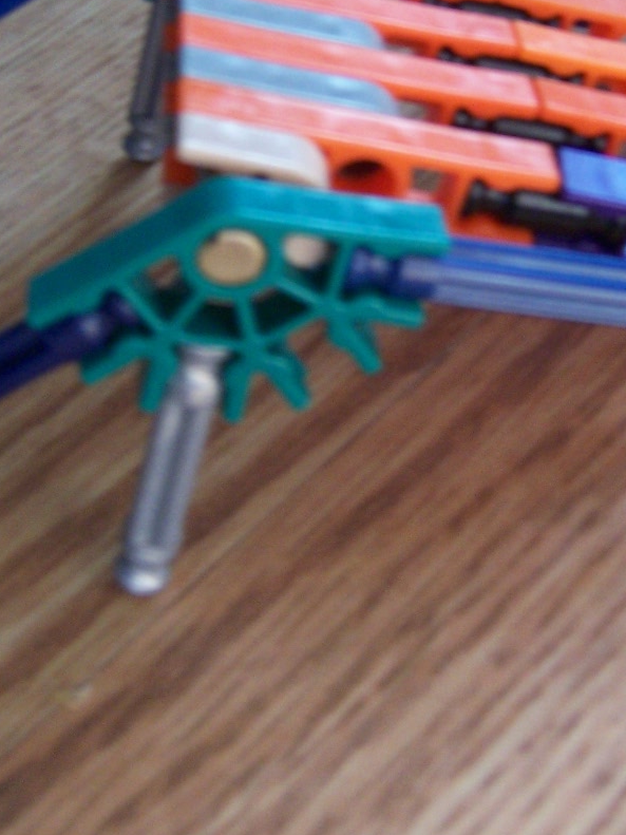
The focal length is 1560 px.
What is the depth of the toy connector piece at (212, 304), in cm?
13.8
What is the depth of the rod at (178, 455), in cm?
15.5
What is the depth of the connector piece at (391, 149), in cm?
14.7
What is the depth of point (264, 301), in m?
0.135
